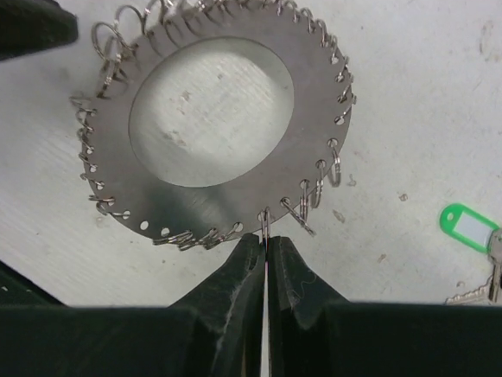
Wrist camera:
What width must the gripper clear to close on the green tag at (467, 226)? 22 mm
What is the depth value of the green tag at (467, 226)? 254 mm
